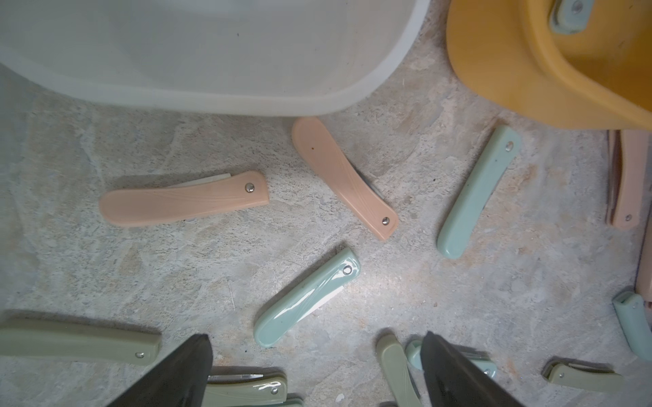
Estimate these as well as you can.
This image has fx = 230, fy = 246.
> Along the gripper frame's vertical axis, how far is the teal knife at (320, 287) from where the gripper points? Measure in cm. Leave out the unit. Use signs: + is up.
-3
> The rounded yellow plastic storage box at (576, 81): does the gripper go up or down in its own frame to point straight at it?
up
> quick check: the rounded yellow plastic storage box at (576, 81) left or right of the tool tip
right
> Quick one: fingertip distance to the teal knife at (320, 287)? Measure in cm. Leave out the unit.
7
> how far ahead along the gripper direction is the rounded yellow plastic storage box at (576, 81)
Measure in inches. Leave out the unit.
2
